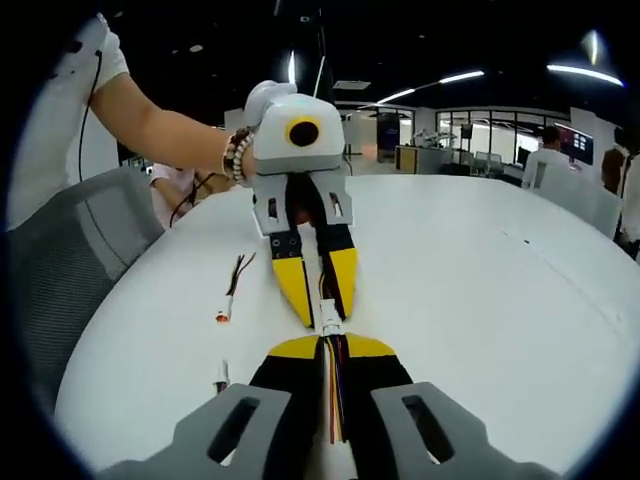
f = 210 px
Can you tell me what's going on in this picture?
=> In an open office, two yellow-tipped grippers meet over a white table at a small wired connector, with a person's arm behind the far one.
What depth does the camera see the desk located at (480, 289) at (millimeters)?
=> 151 millimetres
What depth does the camera see the spot at pixel (381, 119) at (millimeters)?
=> 5003 millimetres
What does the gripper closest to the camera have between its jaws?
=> A bundle of thin coloured wires
Which one is closer up, the spot at pixel (371, 218) or the point located at (229, 289)?
=> the point located at (229, 289)
Say the depth of the white connector located at (329, 322). (in millimeters)
=> 130 millimetres
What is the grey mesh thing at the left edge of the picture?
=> The back of a chair
